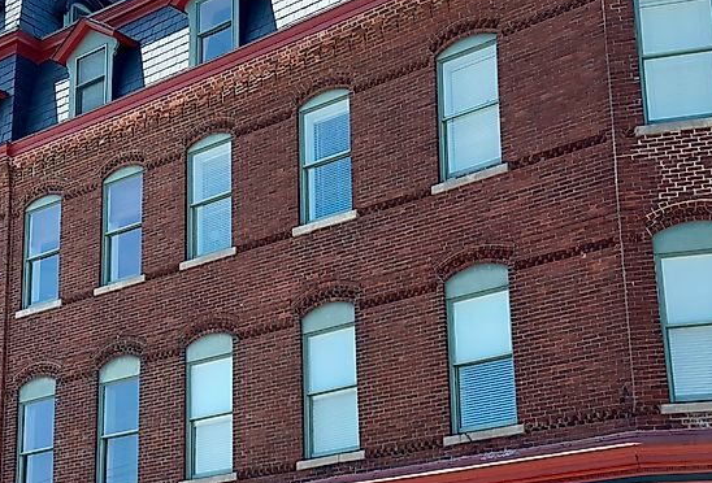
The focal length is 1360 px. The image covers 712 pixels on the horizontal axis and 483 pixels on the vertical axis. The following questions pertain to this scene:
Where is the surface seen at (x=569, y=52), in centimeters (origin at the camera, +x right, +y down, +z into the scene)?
(279, -247, 1853)

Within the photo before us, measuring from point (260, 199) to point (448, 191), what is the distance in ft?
11.3

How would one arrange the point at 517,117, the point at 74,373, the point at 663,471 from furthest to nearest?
1. the point at 74,373
2. the point at 517,117
3. the point at 663,471

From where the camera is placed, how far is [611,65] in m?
18.0

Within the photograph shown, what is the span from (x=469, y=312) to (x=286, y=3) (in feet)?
22.0

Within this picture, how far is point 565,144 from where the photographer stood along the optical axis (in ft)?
59.4

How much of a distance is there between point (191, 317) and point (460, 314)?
16.1 feet

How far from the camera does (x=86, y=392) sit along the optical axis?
2241 centimetres

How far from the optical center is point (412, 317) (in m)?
18.9

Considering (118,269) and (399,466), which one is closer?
(399,466)

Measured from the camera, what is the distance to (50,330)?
76.8 feet

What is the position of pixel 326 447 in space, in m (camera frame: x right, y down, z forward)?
(-0.42, 2.94, 19.33)

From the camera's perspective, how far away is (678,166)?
17480mm

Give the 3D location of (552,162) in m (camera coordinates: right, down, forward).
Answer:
(2.54, -1.01, 18.18)

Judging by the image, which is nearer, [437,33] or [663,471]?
[663,471]

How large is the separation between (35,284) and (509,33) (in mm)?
9920

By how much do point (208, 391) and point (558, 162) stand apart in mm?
6547

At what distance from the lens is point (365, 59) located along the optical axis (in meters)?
20.8

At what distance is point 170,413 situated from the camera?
21.1 meters

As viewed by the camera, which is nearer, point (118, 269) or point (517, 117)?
point (517, 117)

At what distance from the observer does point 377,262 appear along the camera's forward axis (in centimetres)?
1953

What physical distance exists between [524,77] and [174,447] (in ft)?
25.2

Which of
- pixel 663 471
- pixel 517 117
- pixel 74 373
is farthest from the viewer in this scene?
pixel 74 373
